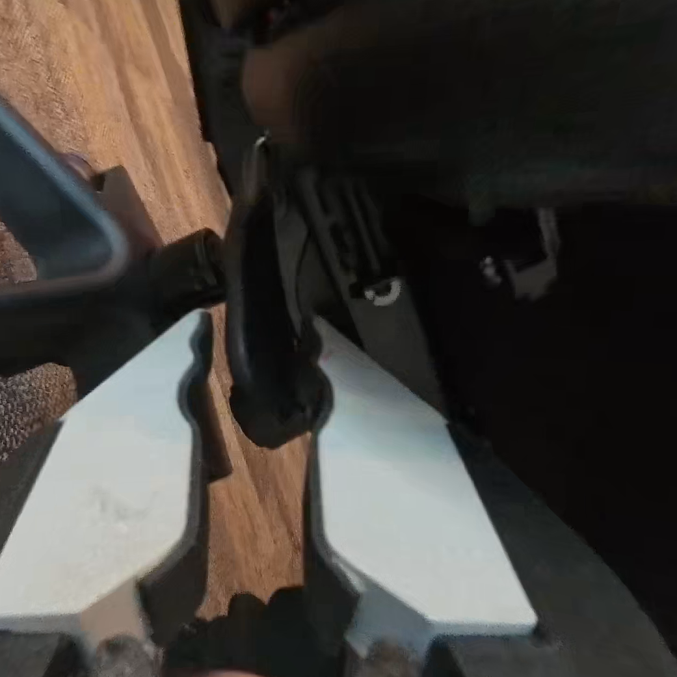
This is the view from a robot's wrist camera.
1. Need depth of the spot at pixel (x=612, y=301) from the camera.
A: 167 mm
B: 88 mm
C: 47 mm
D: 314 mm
A
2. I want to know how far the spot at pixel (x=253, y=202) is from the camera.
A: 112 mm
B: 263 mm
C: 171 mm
C
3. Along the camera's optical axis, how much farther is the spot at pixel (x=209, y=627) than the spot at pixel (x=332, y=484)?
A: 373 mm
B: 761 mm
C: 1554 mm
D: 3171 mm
A
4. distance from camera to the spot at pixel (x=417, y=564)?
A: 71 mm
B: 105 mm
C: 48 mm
A
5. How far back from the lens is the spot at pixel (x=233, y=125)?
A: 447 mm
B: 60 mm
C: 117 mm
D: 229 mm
D
